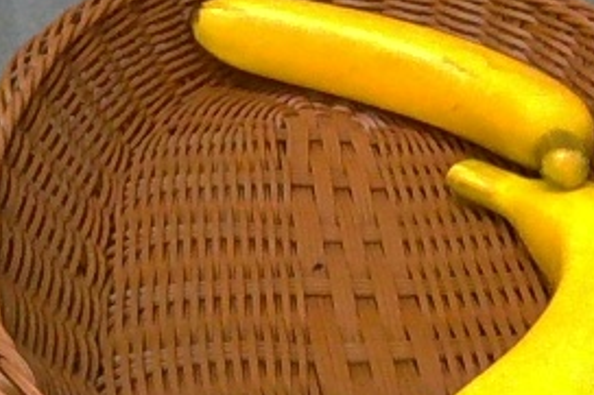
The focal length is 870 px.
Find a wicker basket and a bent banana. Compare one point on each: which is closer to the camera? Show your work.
Wicker basket: pixel (219, 271), depth ≈ 31.1 cm
Bent banana: pixel (429, 75), depth ≈ 36.3 cm
Comparison: 31.1 < 36.3
Answer: wicker basket
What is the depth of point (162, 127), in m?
0.389
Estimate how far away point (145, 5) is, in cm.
39.7
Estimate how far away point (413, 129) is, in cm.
38.4
